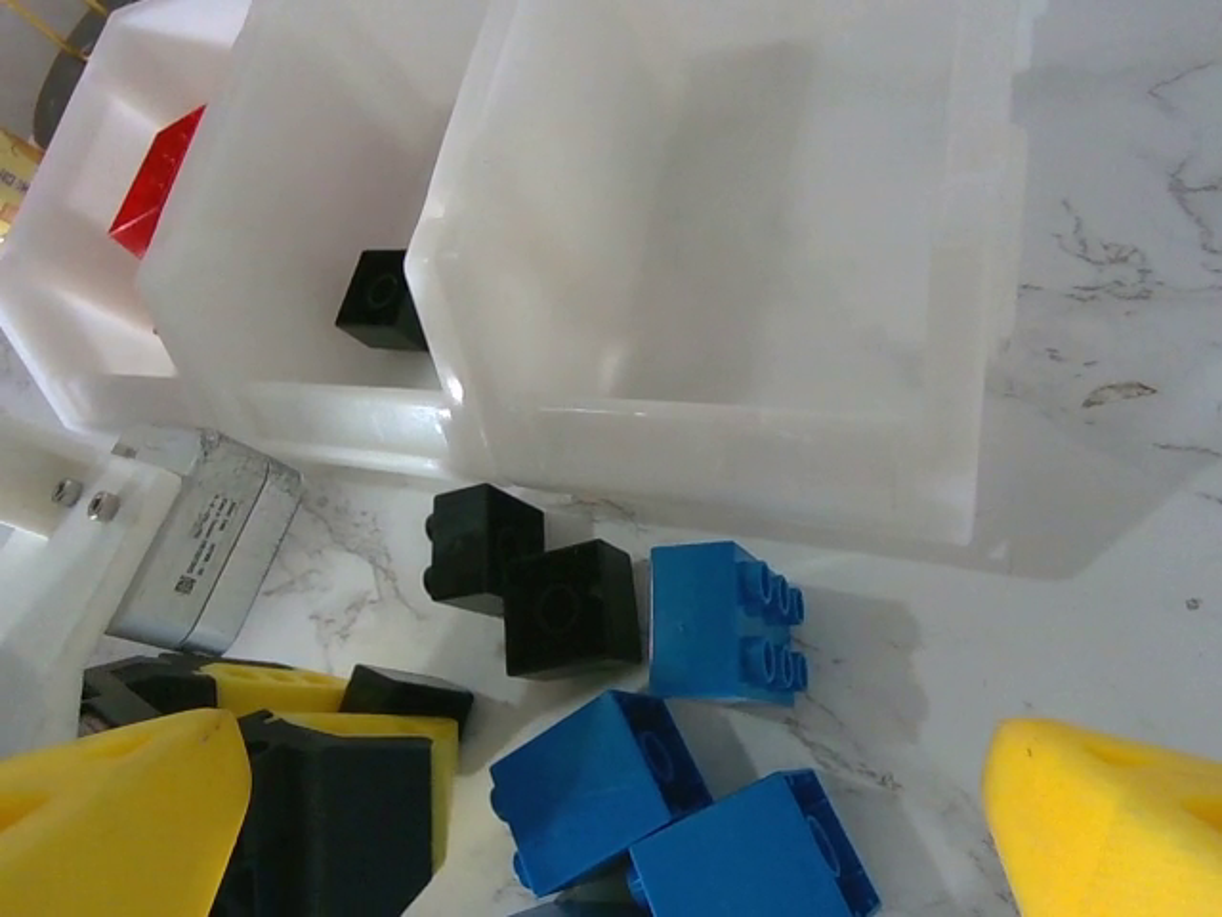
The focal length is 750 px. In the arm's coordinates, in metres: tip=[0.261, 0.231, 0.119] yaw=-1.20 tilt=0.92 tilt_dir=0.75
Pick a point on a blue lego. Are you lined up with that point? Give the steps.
Blue lego: at (770, 851)
Spot straight below the gripper: (787, 767)
Error right in the image: about -0.003 m
Error up in the image: about -0.016 m
Image right, in the arm's axes = (cos(yaw), sin(yaw)) = (cos(-1.20), sin(-1.20)) = (0.362, -0.932)
Image up, in the arm's axes = (-sin(yaw), cos(yaw)) = (0.932, 0.362)
Move = error right * image right + error up * image up = -0.003 * (0.362, -0.932) + (-0.016) * (0.932, 0.362) = (-0.016, -0.003) m
Goal = tip + move = (0.261, 0.231) + (-0.016, -0.003) = (0.245, 0.228) m
Distance to move = sqrt((-0.016)^2 + (-0.003)^2) = 0.016 m
Lined up (within 0.02 m)? 0.016 < 0.02, so yes
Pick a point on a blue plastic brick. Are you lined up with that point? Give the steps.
Blue plastic brick: at (608, 774)
Spot straight below the gripper: (787, 767)
Error right in the image: about -0.039 m
Error up in the image: about -0.002 m
Image right, in the arm's axes = (cos(yaw), sin(yaw)) = (cos(-1.20), sin(-1.20)) = (0.362, -0.932)
Image up, in the arm's axes = (-sin(yaw), cos(yaw)) = (0.932, 0.362)
Move = error right * image right + error up * image up = -0.039 * (0.362, -0.932) + (-0.002) * (0.932, 0.362) = (-0.016, 0.036) m
Goal = tip + move = (0.261, 0.231) + (-0.016, 0.036) = (0.245, 0.267) m
Distance to move = sqrt((-0.016)^2 + 0.036^2) = 0.039 m
Lined up (within 0.02 m)? 0.039 >= 0.02, so no
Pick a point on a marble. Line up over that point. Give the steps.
Marble: at (1079, 606)
Spot straight below the gripper: (787, 767)
Error right in the image: about 0.063 m
Error up in the image: about 0.033 m
Image right, in the arm's axes = (cos(yaw), sin(yaw)) = (cos(-1.20), sin(-1.20)) = (0.362, -0.932)
Image up, in the arm's axes = (-sin(yaw), cos(yaw)) = (0.932, 0.362)
Move = error right * image right + error up * image up = 0.063 * (0.362, -0.932) + 0.033 * (0.932, 0.362) = (0.054, -0.047) m
Goal = tip + move = (0.261, 0.231) + (0.054, -0.047) = (0.315, 0.184) m
Distance to move = sqrt(0.054^2 + (-0.047)^2) = 0.072 m
Lined up before the move (within 0.02 m)? 0.072 >= 0.02, so no
